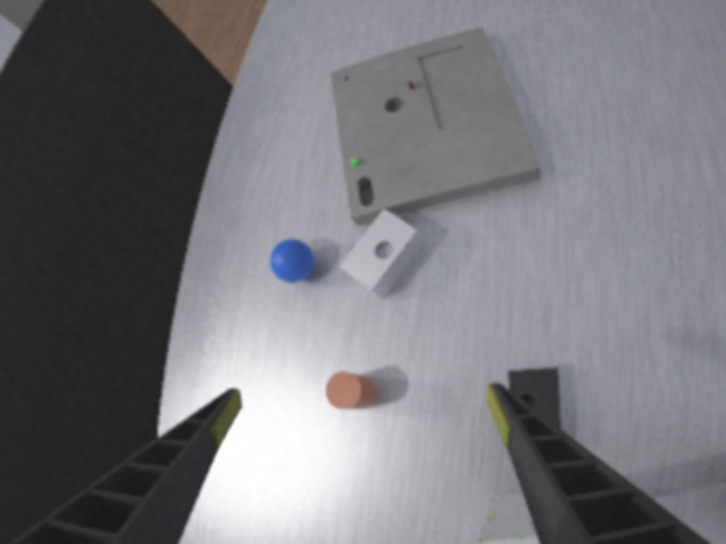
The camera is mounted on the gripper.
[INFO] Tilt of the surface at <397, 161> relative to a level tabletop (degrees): 0 deg
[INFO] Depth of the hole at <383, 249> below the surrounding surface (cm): 1 centimetre
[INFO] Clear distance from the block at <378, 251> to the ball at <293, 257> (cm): 3 centimetres
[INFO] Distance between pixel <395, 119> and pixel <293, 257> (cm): 17 centimetres
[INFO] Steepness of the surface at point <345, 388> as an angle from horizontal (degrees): 1 deg
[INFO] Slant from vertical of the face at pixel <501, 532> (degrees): 2 deg
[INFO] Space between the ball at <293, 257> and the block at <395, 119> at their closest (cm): 5 centimetres
